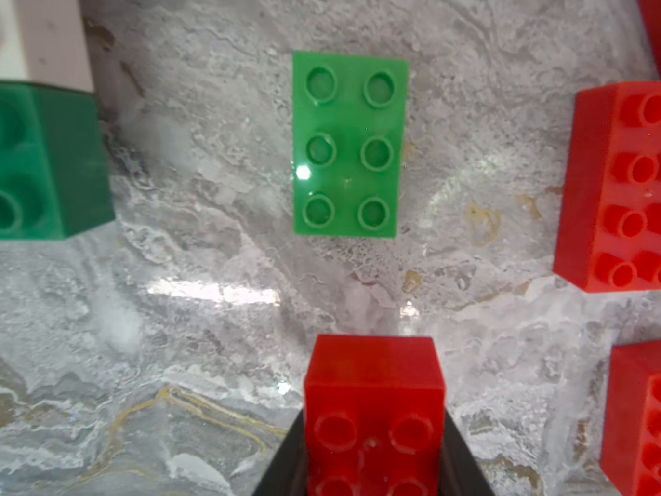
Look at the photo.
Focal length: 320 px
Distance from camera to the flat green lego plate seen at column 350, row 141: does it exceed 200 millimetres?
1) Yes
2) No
2

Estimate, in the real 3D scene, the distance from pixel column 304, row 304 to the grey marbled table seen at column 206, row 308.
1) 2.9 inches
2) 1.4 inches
2

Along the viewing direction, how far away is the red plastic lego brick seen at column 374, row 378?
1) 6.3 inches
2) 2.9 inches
2

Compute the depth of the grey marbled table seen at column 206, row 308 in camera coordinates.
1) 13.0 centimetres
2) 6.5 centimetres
1

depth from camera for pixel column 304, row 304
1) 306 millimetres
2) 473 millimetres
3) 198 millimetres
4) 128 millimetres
4

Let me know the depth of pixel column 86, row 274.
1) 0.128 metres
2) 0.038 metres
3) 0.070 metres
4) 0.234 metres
1

